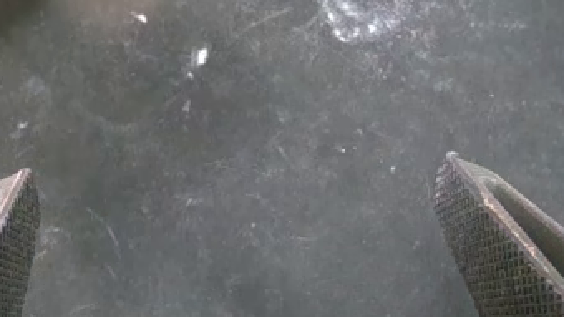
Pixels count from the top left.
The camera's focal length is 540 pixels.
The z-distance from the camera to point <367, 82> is 29.7 cm.
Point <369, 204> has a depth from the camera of 28.4 cm.
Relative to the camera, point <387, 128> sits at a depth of 29.5 cm.
